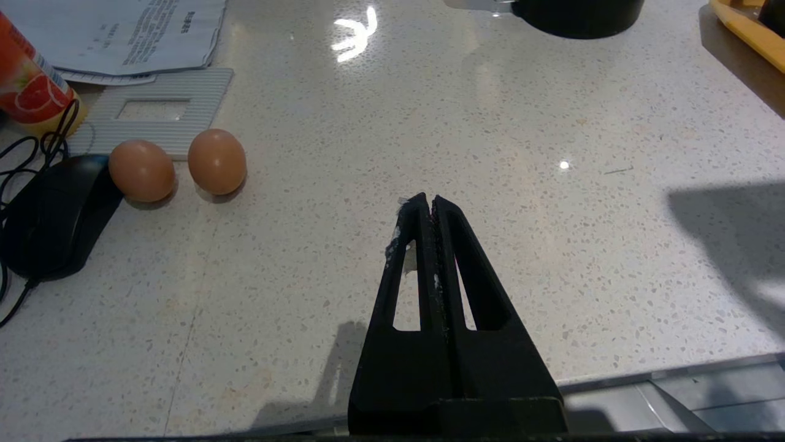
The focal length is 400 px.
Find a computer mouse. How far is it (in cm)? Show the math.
Pixel: (61, 209)
Edges: (22, 276), (91, 154)
Apparent size = √((91 − 22)² + (276 − 154)²) = 140 px
Actual size ≈ 10.7 cm
Depth = focal length × actual size / apparent size = 400 × 10.7 / 140 = 30.6 cm
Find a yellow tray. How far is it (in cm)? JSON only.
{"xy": [753, 32], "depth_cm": 37.1}
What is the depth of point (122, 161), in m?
0.319
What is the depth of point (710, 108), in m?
0.348
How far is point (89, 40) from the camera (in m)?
0.468
